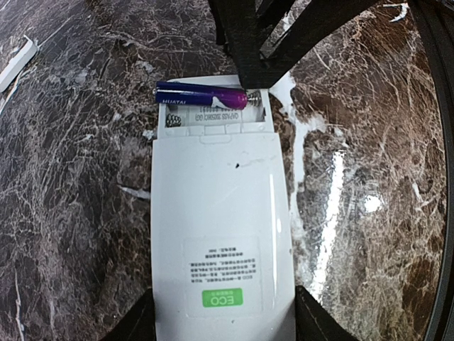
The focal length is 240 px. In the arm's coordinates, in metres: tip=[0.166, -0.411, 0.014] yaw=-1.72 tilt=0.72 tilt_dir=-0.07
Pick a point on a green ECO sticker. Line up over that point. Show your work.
Green ECO sticker: at (224, 298)
Where the gripper would land: (226, 300)
Offset right in the image ≈ -0.001 m
Offset up in the image ≈ 0.005 m
Image right, in the arm's axes = (cos(yaw), sin(yaw)) = (cos(-1.72), sin(-1.72)) = (-0.149, -0.989)
Image up, in the arm's axes = (-sin(yaw), cos(yaw)) = (0.989, -0.149)
Move = offset right * image right + offset up * image up = -0.001 * (-0.149, -0.989) + 0.005 * (0.989, -0.149) = (0.005, 0.000) m
Target = tip + move = (0.166, -0.411) + (0.005, 0.000) = (0.171, -0.411) m
Length of the move = sqrt(0.005^2 + 0.000^2) = 0.005 m
Lined up already (within 0.02 m)? 0.005 < 0.02, so yes
